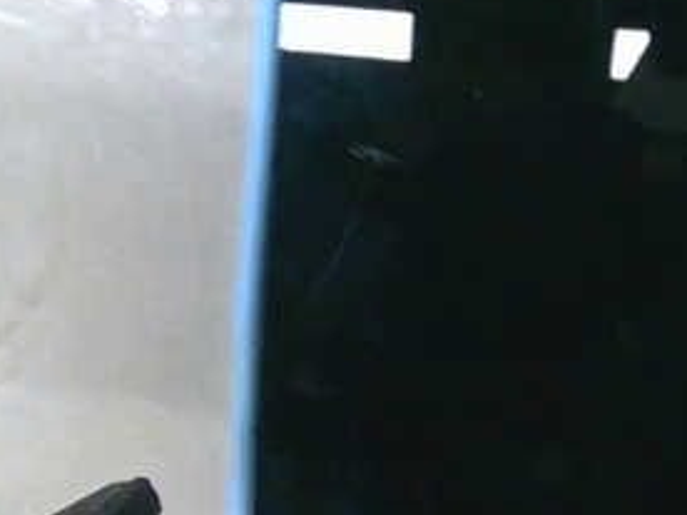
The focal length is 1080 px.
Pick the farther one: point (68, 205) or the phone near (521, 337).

point (68, 205)

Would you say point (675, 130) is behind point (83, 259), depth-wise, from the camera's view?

No

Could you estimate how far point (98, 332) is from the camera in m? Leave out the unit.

0.184

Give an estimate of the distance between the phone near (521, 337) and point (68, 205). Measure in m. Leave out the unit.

0.076

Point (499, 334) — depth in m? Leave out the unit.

0.155

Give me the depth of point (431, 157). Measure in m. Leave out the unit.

0.153

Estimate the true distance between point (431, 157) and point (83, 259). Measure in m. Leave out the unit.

0.063

